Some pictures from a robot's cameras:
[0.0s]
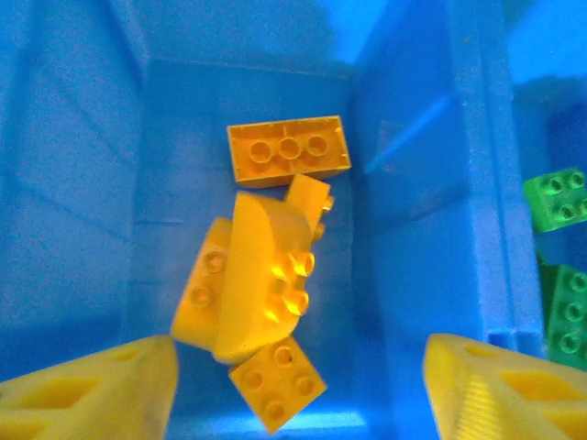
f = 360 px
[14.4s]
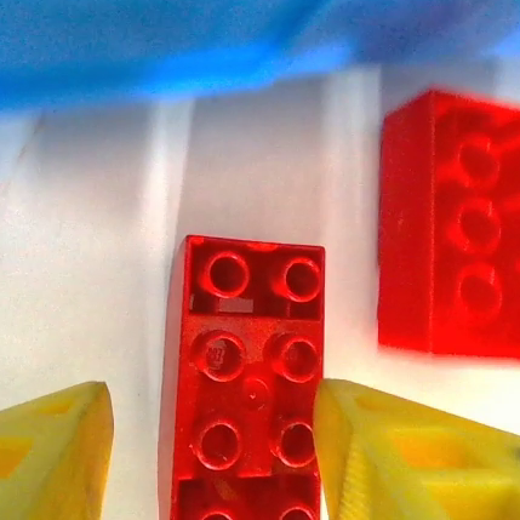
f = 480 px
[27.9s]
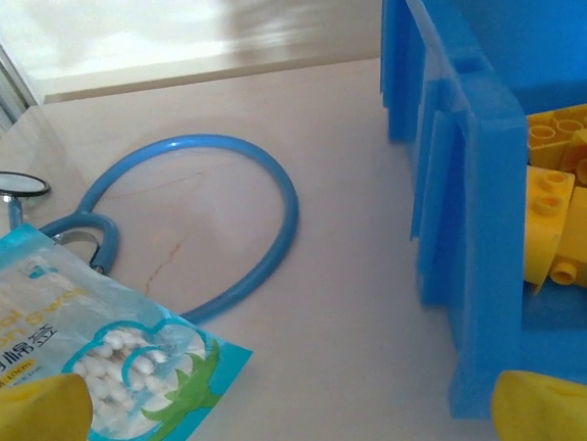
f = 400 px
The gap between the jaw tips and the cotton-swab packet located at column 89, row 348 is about 111 millimeters.
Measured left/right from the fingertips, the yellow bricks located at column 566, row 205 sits 115 millimeters to the right.
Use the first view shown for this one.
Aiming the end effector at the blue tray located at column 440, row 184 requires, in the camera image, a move up.
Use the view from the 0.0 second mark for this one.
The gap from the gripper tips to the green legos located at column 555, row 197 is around 189 millimeters.
